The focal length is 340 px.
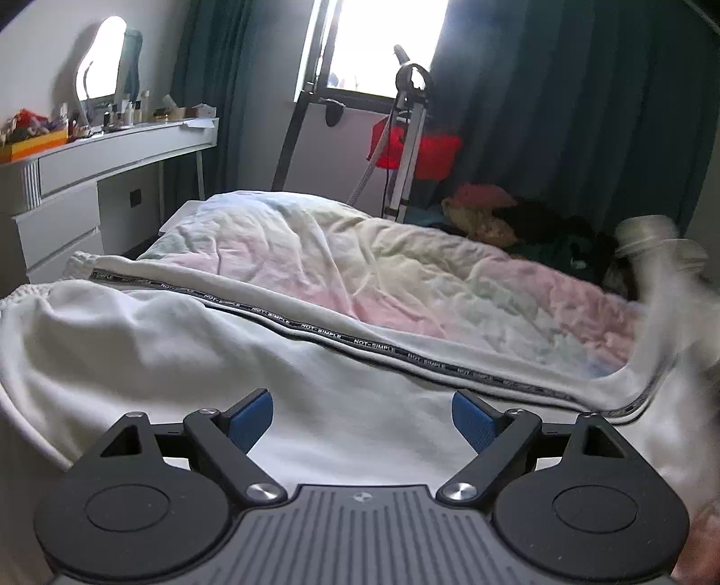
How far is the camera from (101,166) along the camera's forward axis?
841mm

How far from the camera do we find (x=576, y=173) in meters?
1.382

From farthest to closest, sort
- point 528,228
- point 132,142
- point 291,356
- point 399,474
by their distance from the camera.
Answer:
point 528,228 → point 132,142 → point 291,356 → point 399,474

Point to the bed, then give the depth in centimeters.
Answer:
(315, 252), 49.8 centimeters

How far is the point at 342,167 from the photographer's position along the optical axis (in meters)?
1.646

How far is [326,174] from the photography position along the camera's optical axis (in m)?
1.681

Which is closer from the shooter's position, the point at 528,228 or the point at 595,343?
the point at 595,343

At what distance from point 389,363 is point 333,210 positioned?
385 millimetres

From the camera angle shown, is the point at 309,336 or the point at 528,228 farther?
the point at 528,228

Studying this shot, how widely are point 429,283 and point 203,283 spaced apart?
32.7 cm

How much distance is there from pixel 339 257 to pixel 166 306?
291 mm

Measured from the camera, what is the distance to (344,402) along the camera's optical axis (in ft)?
0.911

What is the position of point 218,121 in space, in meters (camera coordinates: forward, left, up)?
(1.455, 0.768, 1.000)

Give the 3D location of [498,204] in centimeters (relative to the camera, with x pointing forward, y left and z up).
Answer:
(135.1, -59.4, 46.9)

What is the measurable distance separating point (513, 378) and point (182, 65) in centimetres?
224.2

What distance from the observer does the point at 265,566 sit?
40mm

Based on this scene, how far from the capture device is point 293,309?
1.133ft

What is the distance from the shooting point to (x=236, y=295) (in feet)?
1.122
